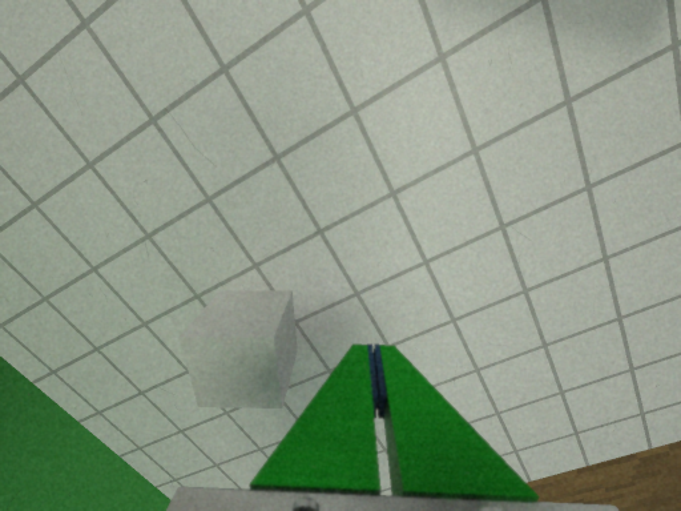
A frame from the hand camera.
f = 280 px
For the tool tip to get to the point at column 35, row 188, move it 160 mm left, 54 mm up and 46 mm forward.
For the tool tip to get to the point at column 222, row 189, move it 69 mm left, 54 mm up and 46 mm forward.
For the tool tip to get to the point at column 241, row 306, move it 61 mm left, 1 mm up and 29 mm forward.
To center on the cube, the arm must translate left.
Along where the gripper points, the separation between its tips and the cube is 6 mm.
